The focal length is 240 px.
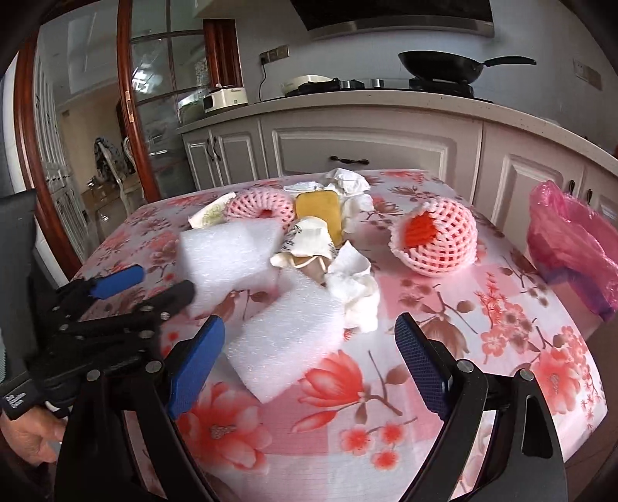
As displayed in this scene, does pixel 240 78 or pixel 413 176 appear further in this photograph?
pixel 240 78

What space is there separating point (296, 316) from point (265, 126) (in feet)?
2.722

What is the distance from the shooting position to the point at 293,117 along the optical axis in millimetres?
689

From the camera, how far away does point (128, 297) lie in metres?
0.253

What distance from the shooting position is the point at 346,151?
2.157ft

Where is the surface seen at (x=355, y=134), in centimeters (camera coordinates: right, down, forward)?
(12.7, -34.4, 61.0)

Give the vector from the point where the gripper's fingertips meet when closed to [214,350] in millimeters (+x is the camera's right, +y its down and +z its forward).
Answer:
(-47, 9, -27)

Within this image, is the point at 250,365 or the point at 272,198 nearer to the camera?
the point at 250,365

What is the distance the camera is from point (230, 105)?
1191 millimetres

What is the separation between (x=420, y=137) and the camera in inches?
19.71

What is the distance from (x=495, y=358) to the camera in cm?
14.4

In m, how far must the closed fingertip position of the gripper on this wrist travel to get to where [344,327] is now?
0.064

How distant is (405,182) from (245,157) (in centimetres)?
73.4

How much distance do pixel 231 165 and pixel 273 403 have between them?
43.40 inches

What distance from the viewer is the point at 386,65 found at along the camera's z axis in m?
0.829

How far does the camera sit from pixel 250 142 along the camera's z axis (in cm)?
87.9

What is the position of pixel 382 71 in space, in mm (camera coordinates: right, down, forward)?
(348, -891, 862)

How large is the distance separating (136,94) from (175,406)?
1.752 metres

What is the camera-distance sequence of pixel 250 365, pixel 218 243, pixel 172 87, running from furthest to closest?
pixel 172 87
pixel 218 243
pixel 250 365

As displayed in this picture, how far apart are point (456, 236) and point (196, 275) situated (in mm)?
230

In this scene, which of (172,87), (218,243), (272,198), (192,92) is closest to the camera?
(218,243)

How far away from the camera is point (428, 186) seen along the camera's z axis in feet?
1.442

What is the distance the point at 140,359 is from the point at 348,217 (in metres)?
0.259

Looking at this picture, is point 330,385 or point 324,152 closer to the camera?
point 330,385

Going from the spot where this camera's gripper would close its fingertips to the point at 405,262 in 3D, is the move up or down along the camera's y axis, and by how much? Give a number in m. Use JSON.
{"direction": "up", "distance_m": 0.030}

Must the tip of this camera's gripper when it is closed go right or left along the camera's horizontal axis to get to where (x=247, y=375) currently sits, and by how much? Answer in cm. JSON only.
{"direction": "left", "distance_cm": 3.9}

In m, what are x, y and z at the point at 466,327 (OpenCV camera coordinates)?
(0.142, 0.066, 0.176)
